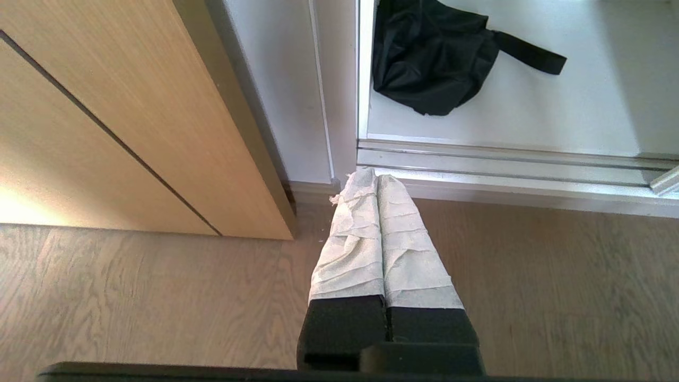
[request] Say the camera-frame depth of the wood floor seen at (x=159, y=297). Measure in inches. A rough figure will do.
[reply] Roughly 28 inches.
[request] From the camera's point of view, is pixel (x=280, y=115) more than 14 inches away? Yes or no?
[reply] yes
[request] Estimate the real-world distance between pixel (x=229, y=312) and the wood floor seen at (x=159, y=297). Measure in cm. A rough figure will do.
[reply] Looks like 15 centimeters.
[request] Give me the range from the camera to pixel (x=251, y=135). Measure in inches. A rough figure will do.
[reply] About 16 inches from the camera.
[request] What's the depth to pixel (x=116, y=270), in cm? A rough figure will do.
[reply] About 73 centimeters from the camera.
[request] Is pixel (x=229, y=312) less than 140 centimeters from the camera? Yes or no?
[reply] yes
